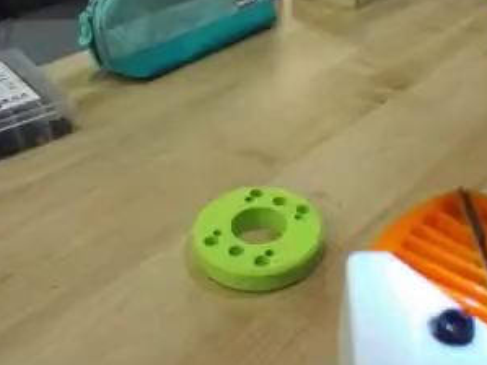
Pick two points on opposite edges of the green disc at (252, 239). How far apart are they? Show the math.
Actual span ≈ 8.7 cm
Edge pixels: (191, 239), (321, 239)
Span in the image = 321 − 191 = 130 px
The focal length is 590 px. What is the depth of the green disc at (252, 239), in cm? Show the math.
Depth = focal length × actual span / span in the image = 590 × 8.7 / 130 = 39.5 cm
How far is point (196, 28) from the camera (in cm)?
64.1
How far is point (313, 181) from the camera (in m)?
0.478
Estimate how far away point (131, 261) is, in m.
0.404
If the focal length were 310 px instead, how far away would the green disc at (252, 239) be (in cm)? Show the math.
Depth = focal length × actual span / span in the image = 310 × 8.7 / 130 = 20.7 cm
